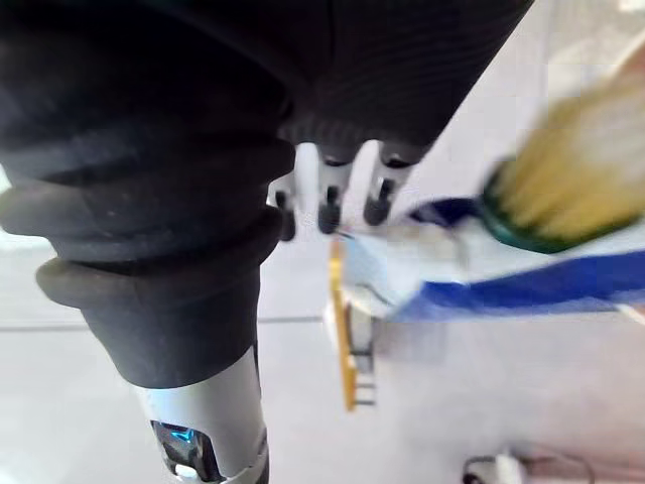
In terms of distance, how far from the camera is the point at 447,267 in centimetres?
13.6

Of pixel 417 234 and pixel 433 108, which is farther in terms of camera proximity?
pixel 417 234

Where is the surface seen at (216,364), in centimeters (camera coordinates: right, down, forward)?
(-2.9, 3.3, 9.0)

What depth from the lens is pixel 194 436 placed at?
0.100m

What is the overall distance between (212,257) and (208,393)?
54 mm

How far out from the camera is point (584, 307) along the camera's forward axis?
127 mm

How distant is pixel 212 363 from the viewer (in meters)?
0.089

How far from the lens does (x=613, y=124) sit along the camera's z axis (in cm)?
10.0

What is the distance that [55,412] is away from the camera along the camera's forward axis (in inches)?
28.84

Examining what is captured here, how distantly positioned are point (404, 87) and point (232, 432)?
0.116 metres

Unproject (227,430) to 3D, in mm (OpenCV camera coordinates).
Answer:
(-30, 61, 104)

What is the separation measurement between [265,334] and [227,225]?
2.094 ft

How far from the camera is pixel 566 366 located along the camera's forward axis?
1.920 ft

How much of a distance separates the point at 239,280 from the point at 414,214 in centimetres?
10.8

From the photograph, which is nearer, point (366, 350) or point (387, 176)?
point (387, 176)

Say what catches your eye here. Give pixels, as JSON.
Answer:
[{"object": "blurred blue tube", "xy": [525, 288]}]

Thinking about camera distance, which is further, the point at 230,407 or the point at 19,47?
the point at 230,407

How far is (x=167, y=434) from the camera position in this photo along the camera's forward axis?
10.0 centimetres
